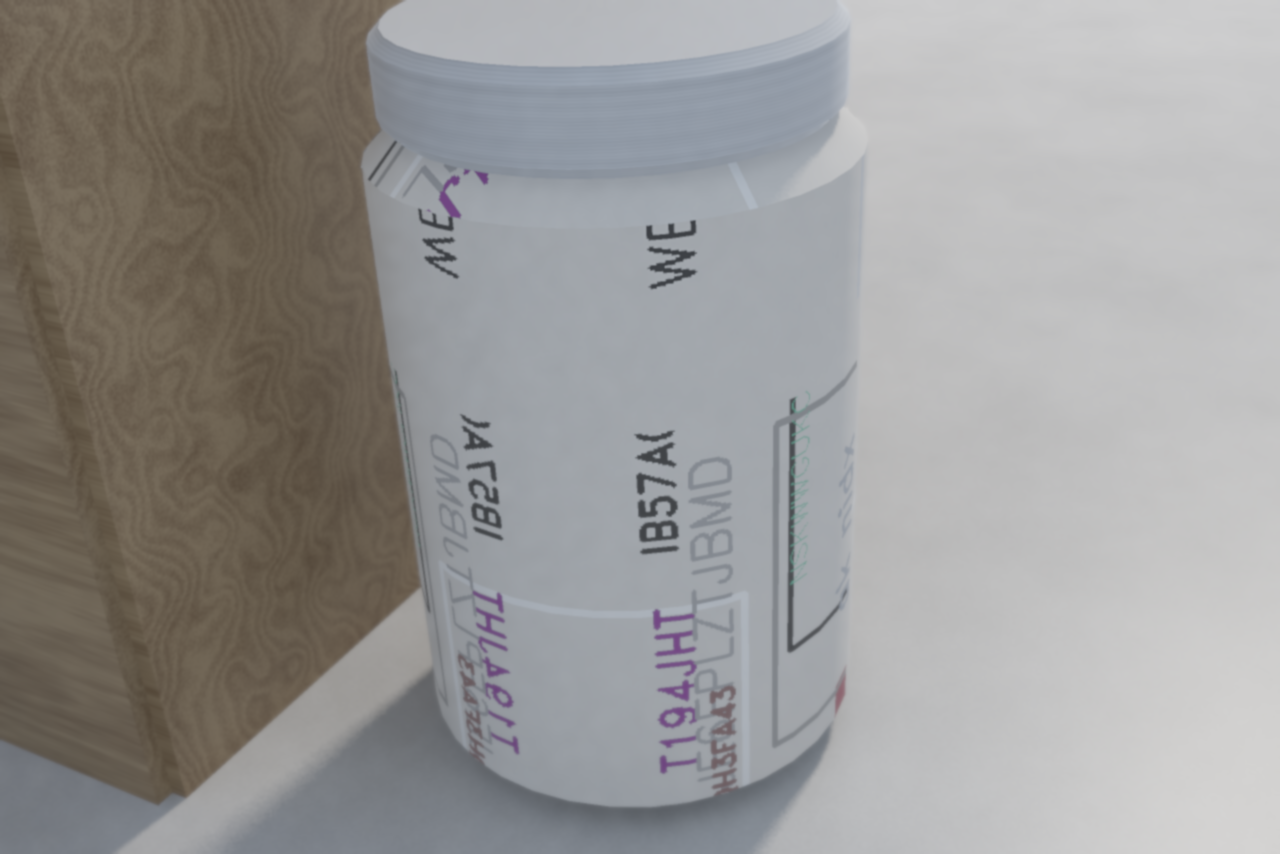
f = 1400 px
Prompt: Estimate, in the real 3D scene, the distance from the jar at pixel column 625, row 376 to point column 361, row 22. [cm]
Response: 9.7

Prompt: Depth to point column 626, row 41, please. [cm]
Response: 19.0

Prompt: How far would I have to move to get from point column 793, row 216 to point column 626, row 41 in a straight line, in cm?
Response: 3.3

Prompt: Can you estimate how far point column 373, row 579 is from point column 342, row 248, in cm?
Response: 7.0

